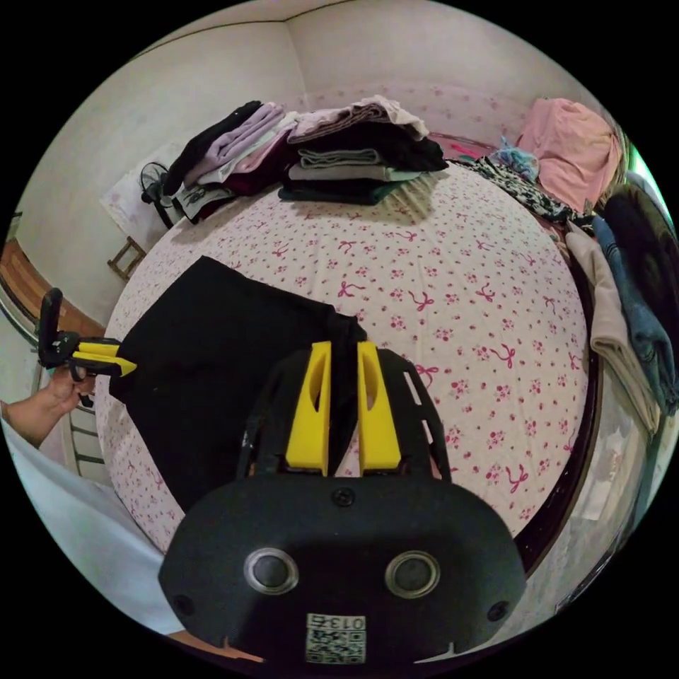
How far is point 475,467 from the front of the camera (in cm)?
13.3

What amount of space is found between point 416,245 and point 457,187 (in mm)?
309

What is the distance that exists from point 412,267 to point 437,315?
0.265 ft

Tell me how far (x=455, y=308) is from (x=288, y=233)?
30.9 centimetres

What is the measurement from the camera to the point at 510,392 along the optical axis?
154mm

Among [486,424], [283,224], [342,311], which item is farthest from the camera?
[283,224]

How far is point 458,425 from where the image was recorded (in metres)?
0.154

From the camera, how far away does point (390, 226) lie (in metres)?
0.291

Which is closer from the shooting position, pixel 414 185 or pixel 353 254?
pixel 353 254

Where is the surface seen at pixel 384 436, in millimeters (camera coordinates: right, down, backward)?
(16, 34, -66)

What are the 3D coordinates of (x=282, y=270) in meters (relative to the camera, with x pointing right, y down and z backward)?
(-0.088, -0.112, -0.283)

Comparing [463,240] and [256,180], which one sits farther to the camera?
[256,180]

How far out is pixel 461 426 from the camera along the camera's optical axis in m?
0.153

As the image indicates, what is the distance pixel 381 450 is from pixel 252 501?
4.5cm

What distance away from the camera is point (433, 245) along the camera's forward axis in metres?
0.256

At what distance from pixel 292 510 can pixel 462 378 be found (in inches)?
7.43

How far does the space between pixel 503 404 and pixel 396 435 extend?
0.552 feet

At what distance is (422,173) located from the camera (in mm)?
390

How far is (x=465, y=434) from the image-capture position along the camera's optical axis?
0.149 metres

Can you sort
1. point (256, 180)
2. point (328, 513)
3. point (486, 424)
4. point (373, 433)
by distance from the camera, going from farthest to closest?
point (256, 180), point (486, 424), point (373, 433), point (328, 513)

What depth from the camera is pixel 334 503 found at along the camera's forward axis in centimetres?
4.2

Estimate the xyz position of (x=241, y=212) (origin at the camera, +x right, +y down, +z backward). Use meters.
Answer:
(-0.275, -0.364, -0.439)

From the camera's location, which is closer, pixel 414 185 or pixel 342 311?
pixel 342 311
